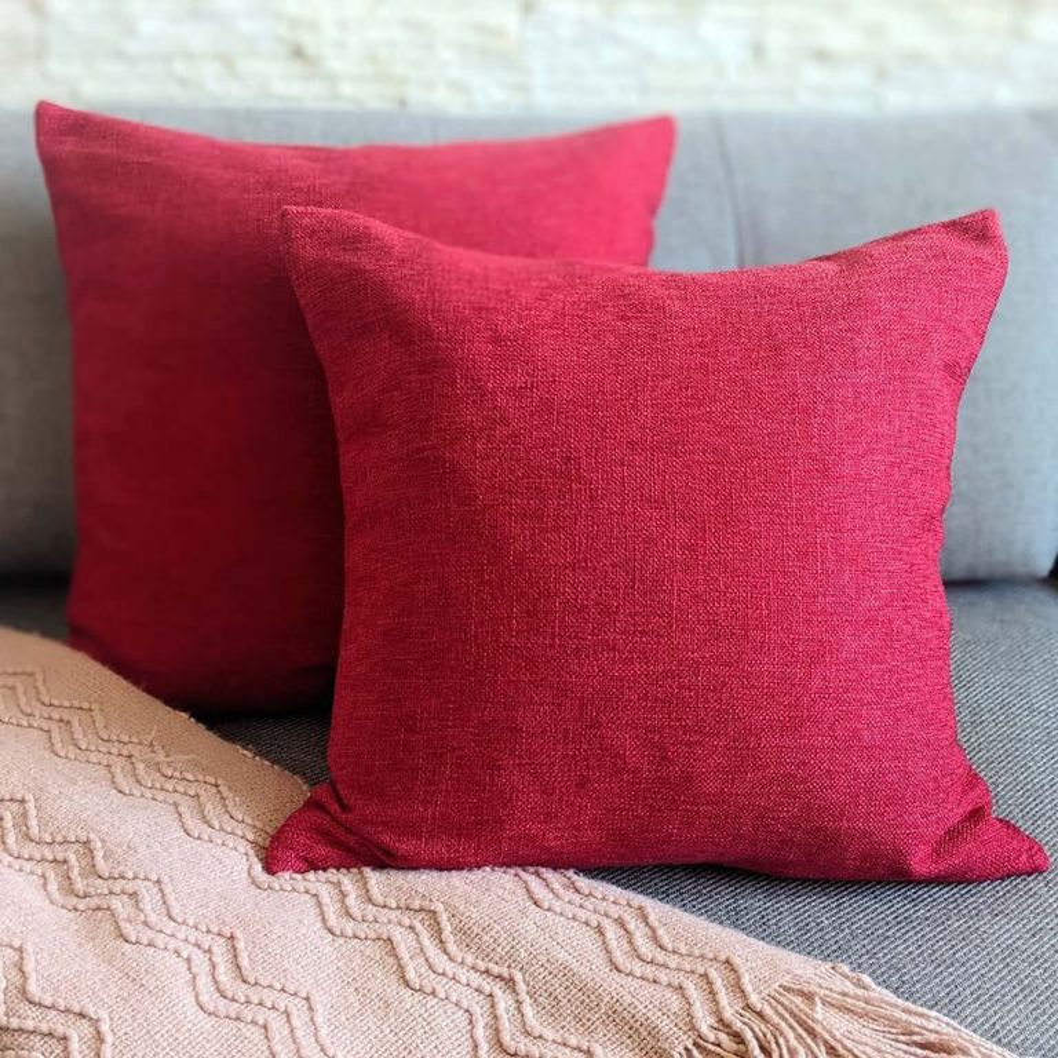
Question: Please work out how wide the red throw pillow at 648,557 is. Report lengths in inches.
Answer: Best guess: 19.7 in.

